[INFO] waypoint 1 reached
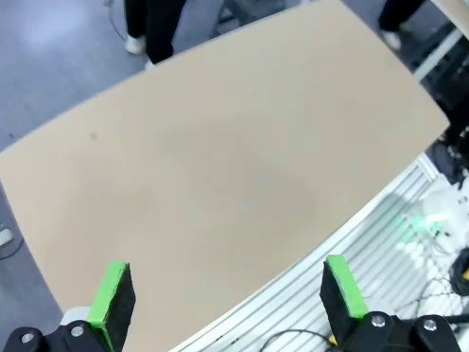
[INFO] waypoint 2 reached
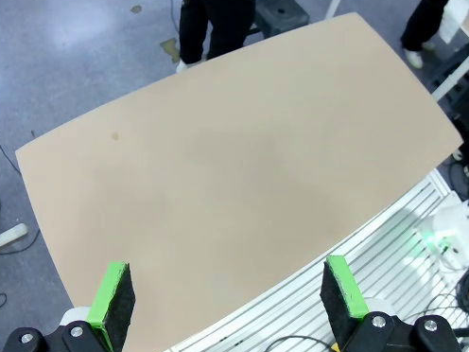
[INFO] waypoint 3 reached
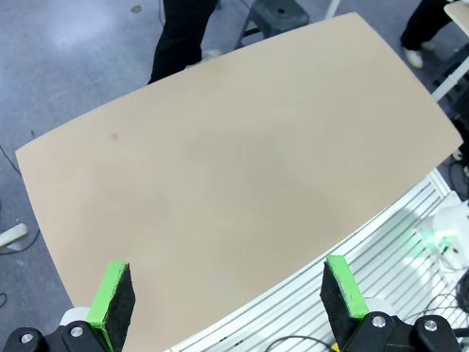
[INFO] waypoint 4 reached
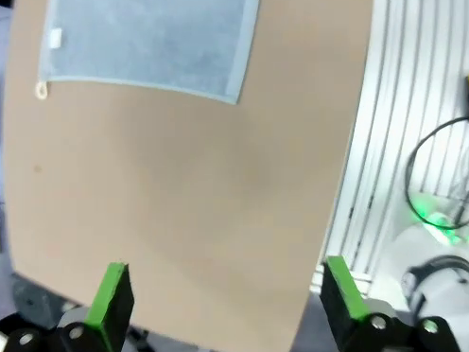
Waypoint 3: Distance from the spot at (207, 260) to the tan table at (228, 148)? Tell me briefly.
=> approx 27.5 centimetres
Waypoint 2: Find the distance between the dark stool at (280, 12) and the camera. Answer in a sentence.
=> The dark stool at (280, 12) sits about 168.8 centimetres away.
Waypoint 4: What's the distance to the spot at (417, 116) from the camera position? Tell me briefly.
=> Depth: 52.7 centimetres.
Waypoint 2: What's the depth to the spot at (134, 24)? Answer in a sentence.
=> The depth is 210.7 centimetres.
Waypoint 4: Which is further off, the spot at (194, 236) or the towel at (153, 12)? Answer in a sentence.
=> The farther one is the spot at (194, 236).
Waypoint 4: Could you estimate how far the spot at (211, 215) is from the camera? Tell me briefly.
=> Roughly 49.7 centimetres from the viewpoint.
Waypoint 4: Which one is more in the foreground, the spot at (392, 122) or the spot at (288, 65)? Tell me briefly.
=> Looks like the spot at (288, 65).
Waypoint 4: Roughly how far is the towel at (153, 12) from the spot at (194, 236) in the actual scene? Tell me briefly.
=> Estimated: 33.7 centimetres.
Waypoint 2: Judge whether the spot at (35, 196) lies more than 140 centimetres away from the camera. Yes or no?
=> No.
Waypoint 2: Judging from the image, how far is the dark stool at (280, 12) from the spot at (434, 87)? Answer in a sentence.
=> The distance is about 138.9 centimetres.
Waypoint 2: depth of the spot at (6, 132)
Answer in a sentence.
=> The depth is 171.5 centimetres.
